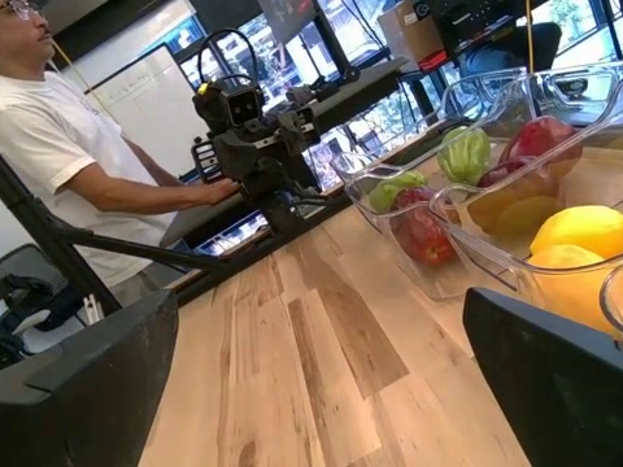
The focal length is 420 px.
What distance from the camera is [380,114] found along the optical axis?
1166 millimetres

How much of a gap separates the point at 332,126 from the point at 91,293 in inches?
26.34

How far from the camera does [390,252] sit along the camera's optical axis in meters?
0.54

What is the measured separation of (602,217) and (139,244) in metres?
0.67

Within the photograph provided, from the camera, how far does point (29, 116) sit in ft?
2.86

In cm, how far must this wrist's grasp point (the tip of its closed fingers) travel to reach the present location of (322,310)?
39.0

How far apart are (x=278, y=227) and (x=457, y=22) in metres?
1.96

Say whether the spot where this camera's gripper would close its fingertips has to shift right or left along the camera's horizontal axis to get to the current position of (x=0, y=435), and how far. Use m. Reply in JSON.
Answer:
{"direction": "left", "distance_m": 0.042}

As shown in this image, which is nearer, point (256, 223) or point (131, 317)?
point (131, 317)

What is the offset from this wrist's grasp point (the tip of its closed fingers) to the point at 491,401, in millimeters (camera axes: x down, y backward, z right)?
(91, -171, 112)

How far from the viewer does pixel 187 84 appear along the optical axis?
3.10 meters

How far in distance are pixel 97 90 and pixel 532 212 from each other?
329.7 centimetres

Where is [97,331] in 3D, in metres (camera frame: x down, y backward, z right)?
(0.019, -0.078, -0.040)

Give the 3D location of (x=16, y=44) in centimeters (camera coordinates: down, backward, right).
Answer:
(-42.2, -90.4, -66.0)

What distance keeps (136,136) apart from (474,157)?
3033 millimetres

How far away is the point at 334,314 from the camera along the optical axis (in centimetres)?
47.6

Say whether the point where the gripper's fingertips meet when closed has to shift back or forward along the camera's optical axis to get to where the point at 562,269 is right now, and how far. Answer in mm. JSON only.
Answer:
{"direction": "forward", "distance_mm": 160}

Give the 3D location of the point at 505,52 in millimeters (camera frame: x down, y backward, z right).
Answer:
(-1167, -2772, 1246)

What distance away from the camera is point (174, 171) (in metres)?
3.21

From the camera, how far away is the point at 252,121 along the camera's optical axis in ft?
1.95

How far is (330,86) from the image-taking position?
1.22 meters

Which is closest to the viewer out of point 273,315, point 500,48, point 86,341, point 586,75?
point 86,341

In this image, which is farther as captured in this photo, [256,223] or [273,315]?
[256,223]

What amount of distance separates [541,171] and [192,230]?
852 millimetres

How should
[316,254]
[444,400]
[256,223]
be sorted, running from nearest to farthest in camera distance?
[444,400]
[316,254]
[256,223]

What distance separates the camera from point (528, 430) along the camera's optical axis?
0.09m
